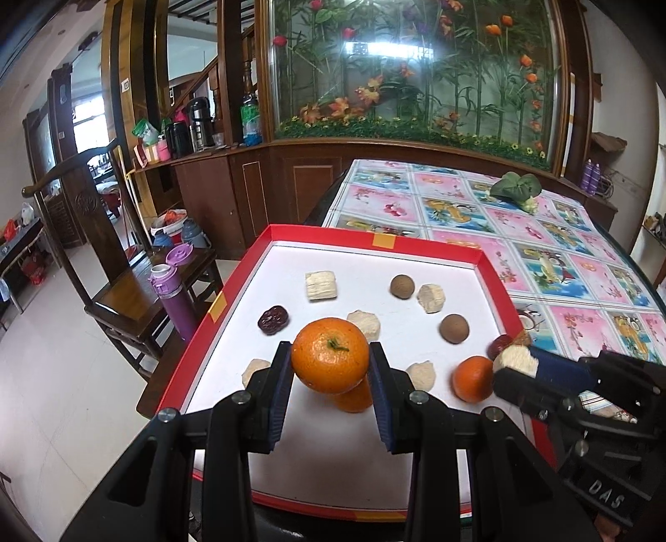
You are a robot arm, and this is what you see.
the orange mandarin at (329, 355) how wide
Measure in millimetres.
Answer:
32 mm wide.
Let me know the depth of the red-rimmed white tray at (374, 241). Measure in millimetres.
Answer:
Depth: 284 mm.
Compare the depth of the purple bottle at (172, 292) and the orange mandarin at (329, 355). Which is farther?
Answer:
It's the purple bottle.
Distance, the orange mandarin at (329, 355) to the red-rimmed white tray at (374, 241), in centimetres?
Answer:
Estimated: 20.7 cm.
